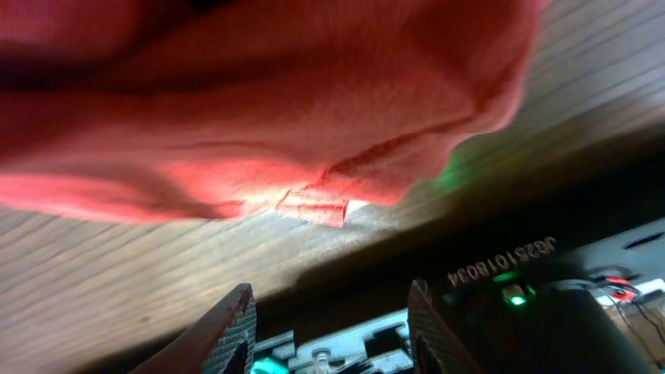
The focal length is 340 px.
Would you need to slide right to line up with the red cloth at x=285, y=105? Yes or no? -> No
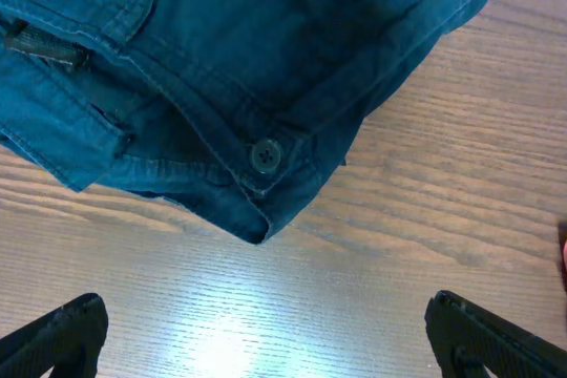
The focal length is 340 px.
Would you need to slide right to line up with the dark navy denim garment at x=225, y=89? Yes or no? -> No
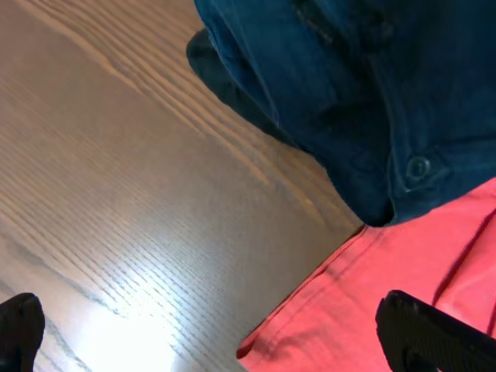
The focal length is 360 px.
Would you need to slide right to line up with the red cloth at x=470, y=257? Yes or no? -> Yes
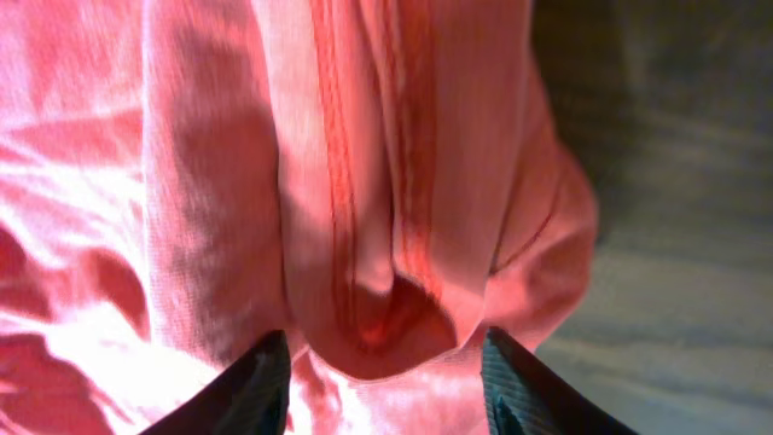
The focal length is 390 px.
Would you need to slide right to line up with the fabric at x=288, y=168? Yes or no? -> No
